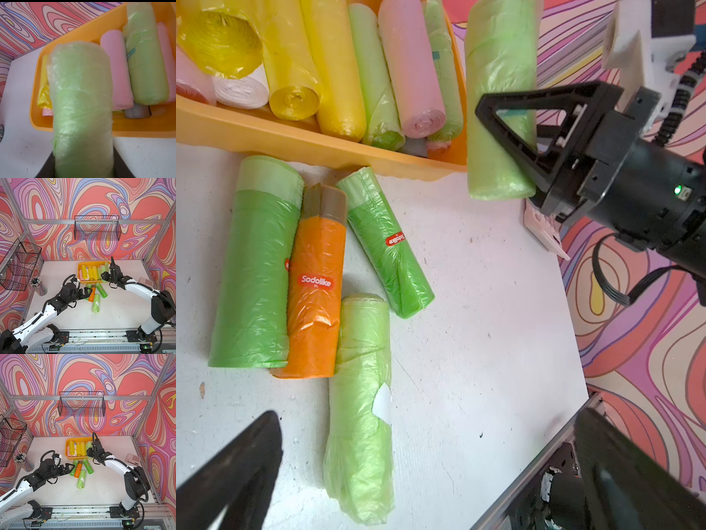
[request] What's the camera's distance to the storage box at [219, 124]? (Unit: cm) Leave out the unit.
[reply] 18.2
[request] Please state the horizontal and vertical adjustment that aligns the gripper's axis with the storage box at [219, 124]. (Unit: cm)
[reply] left by 12.6; up by 7.6
